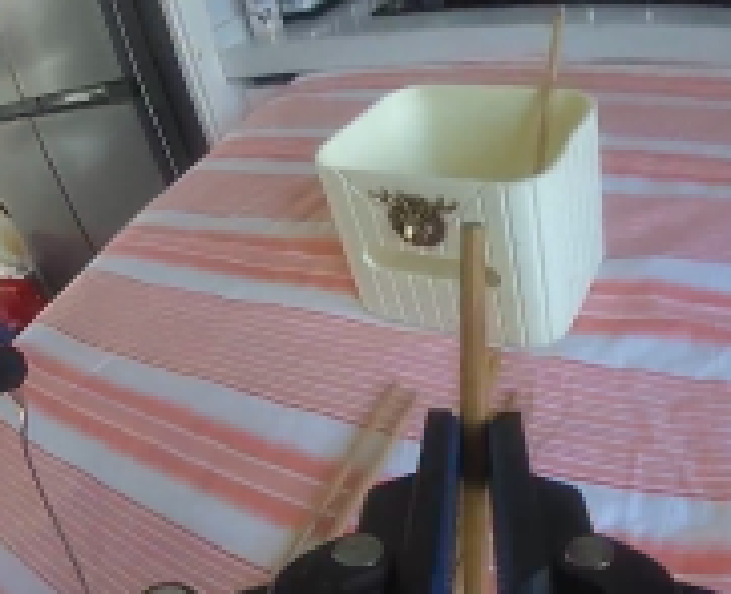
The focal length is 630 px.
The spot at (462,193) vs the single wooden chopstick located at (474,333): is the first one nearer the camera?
No
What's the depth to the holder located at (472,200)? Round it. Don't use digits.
Thirty-three centimetres
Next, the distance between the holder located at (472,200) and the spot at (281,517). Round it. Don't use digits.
Twenty-one centimetres
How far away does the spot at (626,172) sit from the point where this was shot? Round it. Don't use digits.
Fifty-one centimetres
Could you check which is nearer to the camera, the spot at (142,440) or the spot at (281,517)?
The spot at (281,517)
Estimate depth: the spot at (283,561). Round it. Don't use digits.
Thirty-one centimetres
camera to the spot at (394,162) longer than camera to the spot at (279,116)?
No
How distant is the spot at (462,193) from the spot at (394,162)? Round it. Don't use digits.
Thirteen centimetres
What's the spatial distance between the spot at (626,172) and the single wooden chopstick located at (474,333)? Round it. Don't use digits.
Forty-five centimetres
